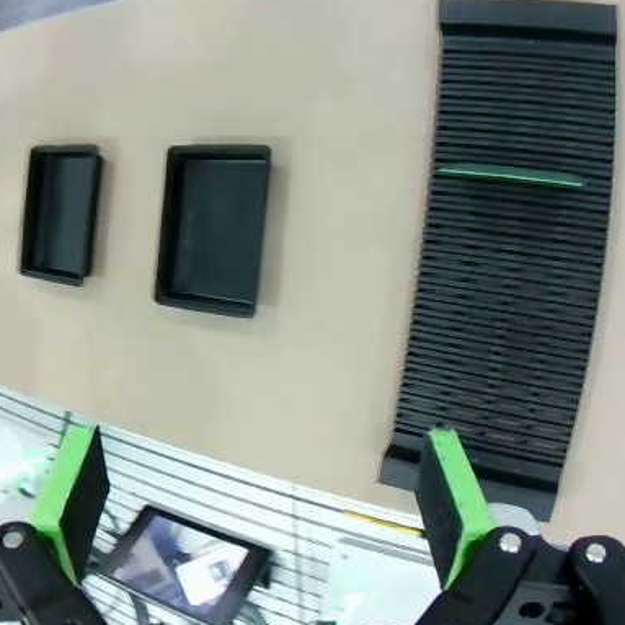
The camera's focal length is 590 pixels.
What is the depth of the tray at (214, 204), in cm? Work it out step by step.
Actual span ≈ 18.7 cm
Opposite edges: (205, 310), (220, 146)
Apparent span = √((220 − 205)² + (310 − 146)²) = 165 px
Distance = focal length × actual span ÷ apparent span = 590 × 18.7 ÷ 165 = 66.9 cm
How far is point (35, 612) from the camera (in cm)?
7.3
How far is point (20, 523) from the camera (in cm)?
9.2
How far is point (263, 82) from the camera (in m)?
0.647
